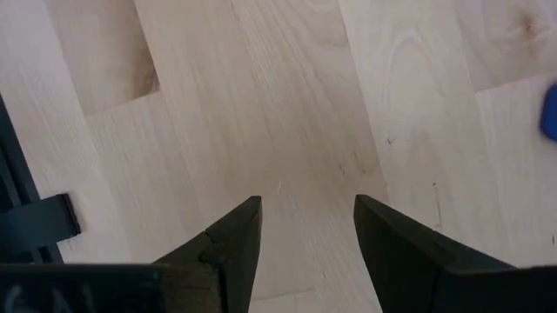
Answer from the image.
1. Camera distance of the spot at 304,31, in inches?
5.0 inches.
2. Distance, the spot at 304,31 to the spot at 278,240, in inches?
4.0 inches.
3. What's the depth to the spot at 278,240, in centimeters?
14.3 centimeters.
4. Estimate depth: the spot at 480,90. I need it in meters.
0.122 meters.
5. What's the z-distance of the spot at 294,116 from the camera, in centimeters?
13.3 centimeters.
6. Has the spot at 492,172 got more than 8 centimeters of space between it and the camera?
Yes.
